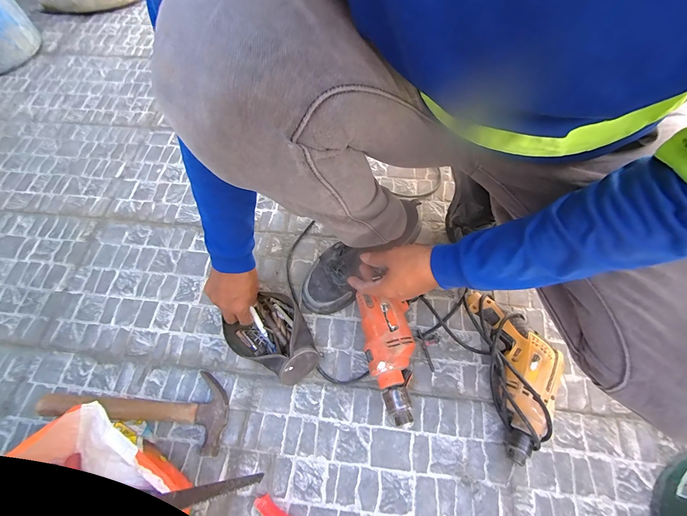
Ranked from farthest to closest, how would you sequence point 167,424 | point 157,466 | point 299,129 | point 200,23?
point 167,424, point 157,466, point 299,129, point 200,23

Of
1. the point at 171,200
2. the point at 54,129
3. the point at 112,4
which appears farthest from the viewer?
the point at 112,4

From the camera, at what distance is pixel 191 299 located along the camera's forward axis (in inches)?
24.31

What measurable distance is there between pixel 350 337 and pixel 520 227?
0.375 metres

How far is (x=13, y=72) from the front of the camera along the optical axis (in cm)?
93.8

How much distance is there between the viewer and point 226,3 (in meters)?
0.163

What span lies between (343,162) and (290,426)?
0.465 m

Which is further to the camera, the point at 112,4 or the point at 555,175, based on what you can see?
the point at 112,4

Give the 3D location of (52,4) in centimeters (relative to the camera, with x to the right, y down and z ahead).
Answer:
(-105.9, -92.2, 106.1)

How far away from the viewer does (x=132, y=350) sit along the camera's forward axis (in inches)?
22.75

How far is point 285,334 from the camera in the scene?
20.94 inches

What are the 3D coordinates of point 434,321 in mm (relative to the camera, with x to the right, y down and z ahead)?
(180, 124, 573)

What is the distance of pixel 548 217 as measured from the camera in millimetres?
275

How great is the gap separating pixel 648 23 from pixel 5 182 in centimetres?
120.2

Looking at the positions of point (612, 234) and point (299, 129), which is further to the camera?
point (612, 234)

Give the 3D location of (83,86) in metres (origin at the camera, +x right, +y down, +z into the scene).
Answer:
(-0.815, -0.537, 0.913)

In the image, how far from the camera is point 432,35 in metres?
0.168

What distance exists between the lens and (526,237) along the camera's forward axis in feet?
0.923

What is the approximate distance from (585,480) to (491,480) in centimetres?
14.9

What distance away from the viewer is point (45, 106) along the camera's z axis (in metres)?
0.886

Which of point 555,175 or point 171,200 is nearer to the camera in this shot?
point 555,175

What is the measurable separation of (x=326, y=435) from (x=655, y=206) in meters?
0.520

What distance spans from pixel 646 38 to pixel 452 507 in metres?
0.593
